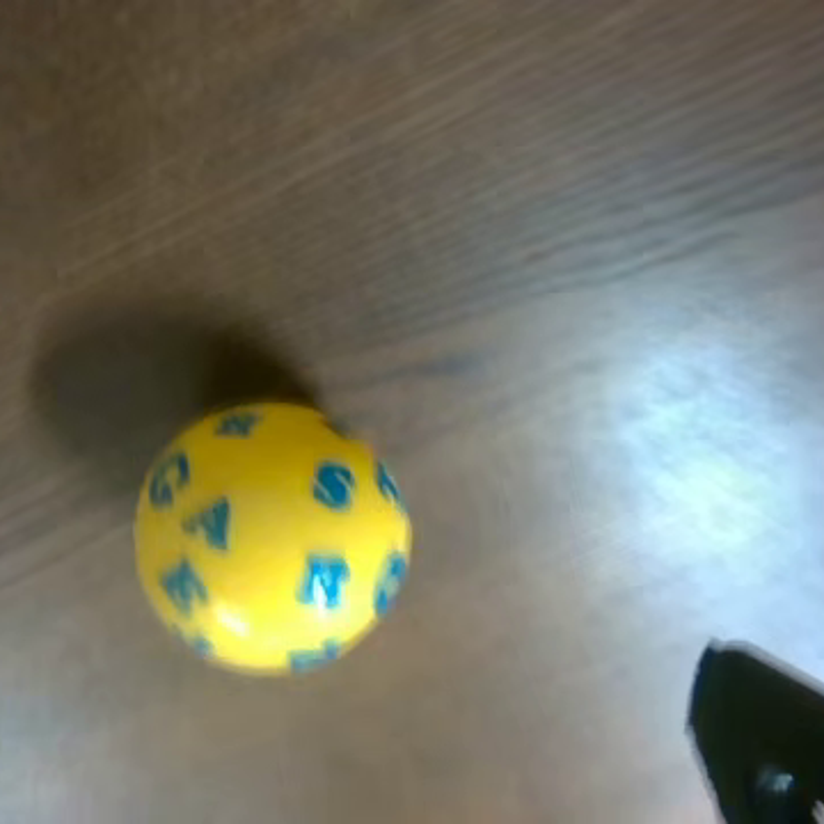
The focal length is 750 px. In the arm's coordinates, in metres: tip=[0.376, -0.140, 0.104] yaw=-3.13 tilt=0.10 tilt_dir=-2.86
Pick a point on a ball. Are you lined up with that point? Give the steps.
Ball: at (271, 511)
Going straight down, the gripper lands at: (314, 444)
Error right in the image ≈ -0.009 m
Error up in the image ≈ -0.009 m
Image right, in the arm's axes = (cos(yaw), sin(yaw)) = (cos(-3.13), sin(-3.13)) = (-1.000, -0.012)
Image up, in the arm's axes = (-sin(yaw), cos(yaw)) = (0.012, -1.000)
Move = error right × image right + error up × image up = -0.009 × (-1.000, -0.012) + (-0.009) × (0.012, -1.000) = (0.009, 0.009) m
New position = tip + move = (0.376, -0.140) + (0.009, 0.009) = (0.385, -0.131) m
Distance to move = √(0.009² + 0.009²) = 0.013 m
Lined up (within 0.02 m)? 0.013 < 0.02, so yes
